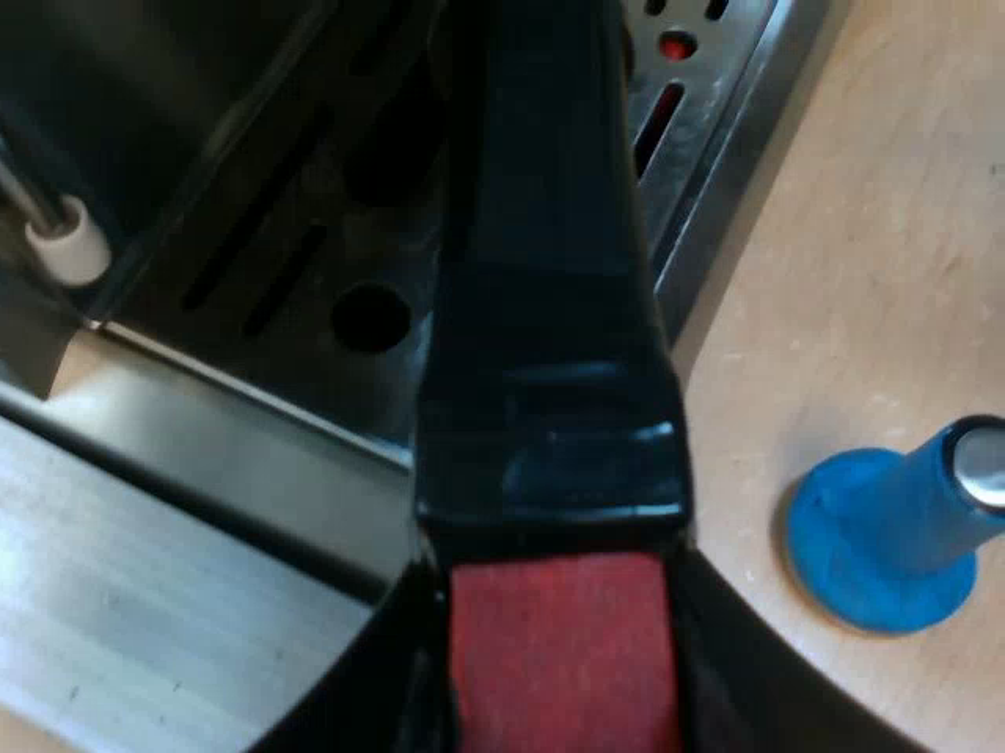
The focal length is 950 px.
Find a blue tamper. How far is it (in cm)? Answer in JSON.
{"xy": [895, 526], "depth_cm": 22.9}
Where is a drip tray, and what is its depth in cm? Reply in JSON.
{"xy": [715, 94], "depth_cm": 25.8}
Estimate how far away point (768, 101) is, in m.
0.260
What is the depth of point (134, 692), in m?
0.196
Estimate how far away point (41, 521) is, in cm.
20.9
